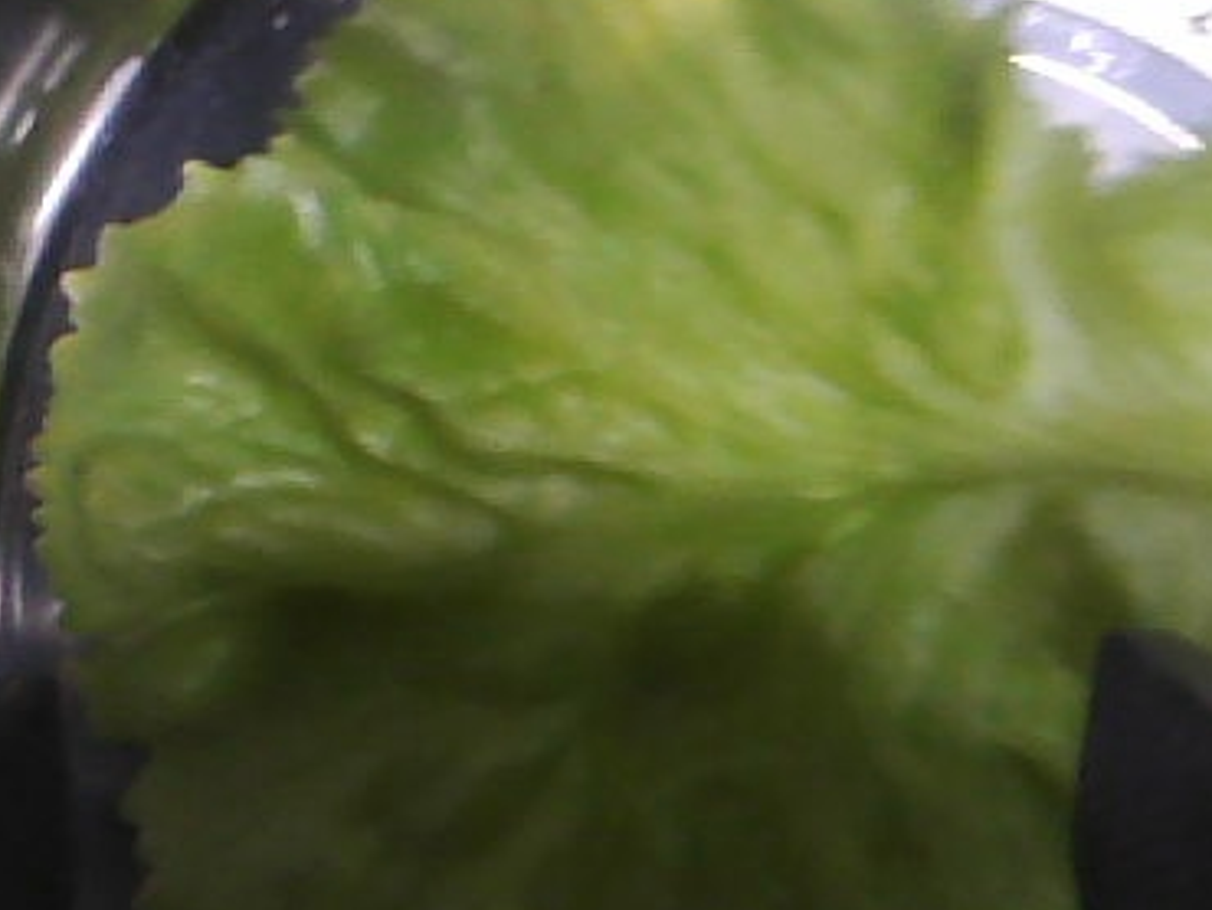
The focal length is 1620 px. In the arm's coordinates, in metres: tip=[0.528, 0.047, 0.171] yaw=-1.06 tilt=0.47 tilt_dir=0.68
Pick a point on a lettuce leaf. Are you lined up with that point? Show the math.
Lettuce leaf: pixel (637, 587)
Where the gripper would land: (572, 749)
Error right in the image ≈ 0.005 m
Error up in the image ≈ 0.012 m
Image right, in the arm's axes = (cos(yaw), sin(yaw)) = (cos(-1.06), sin(-1.06)) = (0.489, -0.872)
Image up, in the arm's axes = (-sin(yaw), cos(yaw)) = (0.872, 0.489)
Move = error right × image right + error up × image up = 0.005 × (0.489, -0.872) + 0.012 × (0.872, 0.489) = (0.013, 0.002) m
New position = tip + move = (0.528, 0.047) + (0.013, 0.002) = (0.541, 0.049) m
Distance to move = √(0.013² + 0.002²) = 0.013 m
Lined up (within 0.02 m)? 0.013 < 0.02, so yes
